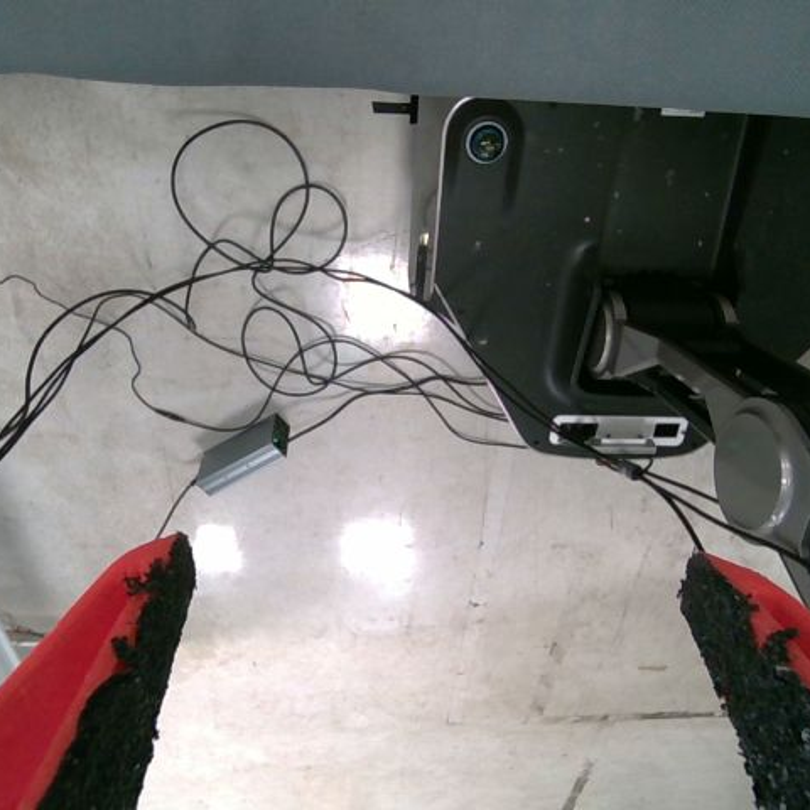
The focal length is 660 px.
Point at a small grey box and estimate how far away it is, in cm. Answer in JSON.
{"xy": [257, 446], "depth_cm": 133.8}
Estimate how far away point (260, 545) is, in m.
1.661
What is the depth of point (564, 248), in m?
0.871
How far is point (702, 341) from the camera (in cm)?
77.5
